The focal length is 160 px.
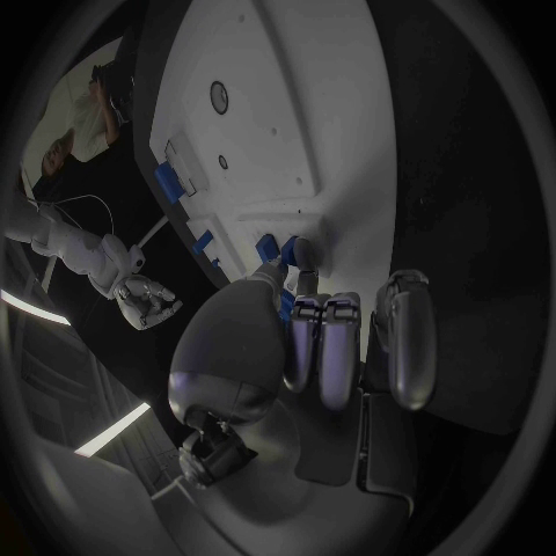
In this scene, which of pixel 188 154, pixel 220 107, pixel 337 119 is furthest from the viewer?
pixel 188 154

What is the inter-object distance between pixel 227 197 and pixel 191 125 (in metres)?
0.08

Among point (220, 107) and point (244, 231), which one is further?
point (244, 231)

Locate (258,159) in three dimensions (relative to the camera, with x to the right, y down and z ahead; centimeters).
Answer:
(-1.6, -7.3, 10.6)

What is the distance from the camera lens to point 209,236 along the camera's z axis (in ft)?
0.81

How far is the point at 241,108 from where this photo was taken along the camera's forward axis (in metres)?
0.08

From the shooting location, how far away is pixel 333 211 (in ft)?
0.36

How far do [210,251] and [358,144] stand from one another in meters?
0.32

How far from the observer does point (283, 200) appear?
5.21 inches

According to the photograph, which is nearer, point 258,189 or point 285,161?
point 285,161

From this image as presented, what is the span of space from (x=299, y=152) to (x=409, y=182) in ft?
0.22

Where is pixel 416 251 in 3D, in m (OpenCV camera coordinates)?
(0.092, -0.015, 0.083)

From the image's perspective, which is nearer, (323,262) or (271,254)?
(323,262)

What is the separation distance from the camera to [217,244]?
10.58 inches

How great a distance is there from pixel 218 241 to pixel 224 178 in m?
0.12

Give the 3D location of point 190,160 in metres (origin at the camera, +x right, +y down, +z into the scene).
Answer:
(-0.110, -0.116, 0.155)

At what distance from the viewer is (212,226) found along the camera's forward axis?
0.755 feet

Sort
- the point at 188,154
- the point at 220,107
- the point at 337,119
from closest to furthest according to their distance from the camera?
the point at 337,119 < the point at 220,107 < the point at 188,154

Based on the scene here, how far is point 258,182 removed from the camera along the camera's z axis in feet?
0.40

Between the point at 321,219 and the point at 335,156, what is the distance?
0.04m

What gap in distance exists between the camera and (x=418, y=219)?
7.0 centimetres

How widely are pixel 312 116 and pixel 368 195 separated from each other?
0.167ft

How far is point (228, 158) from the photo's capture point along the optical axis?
12.3 centimetres
